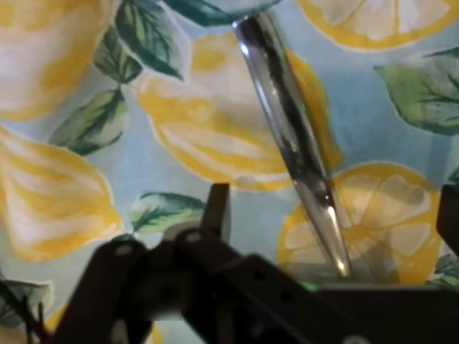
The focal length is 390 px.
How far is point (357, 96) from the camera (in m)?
0.161
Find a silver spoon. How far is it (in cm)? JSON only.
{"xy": [297, 140], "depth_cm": 16.4}
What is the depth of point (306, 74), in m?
0.159
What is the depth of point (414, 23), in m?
0.149
